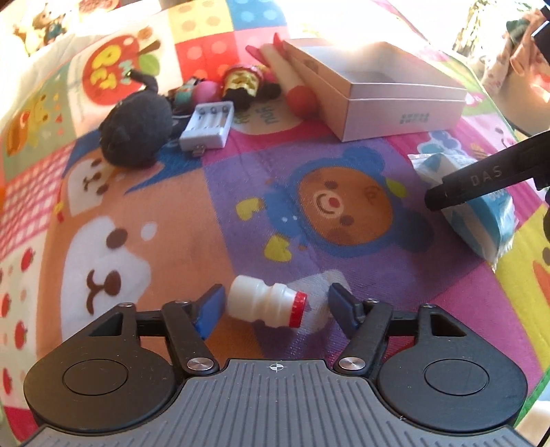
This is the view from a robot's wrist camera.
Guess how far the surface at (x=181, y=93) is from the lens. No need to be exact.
I'd estimate 28 cm.

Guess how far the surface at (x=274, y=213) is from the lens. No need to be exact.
I'd estimate 20 cm.

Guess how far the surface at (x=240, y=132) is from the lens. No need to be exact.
I'd estimate 27 cm.

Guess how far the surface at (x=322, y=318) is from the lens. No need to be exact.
I'd estimate 15 cm.

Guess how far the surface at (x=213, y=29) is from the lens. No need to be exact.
I'd estimate 32 cm.

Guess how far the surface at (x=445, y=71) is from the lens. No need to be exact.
I'd estimate 40 cm.

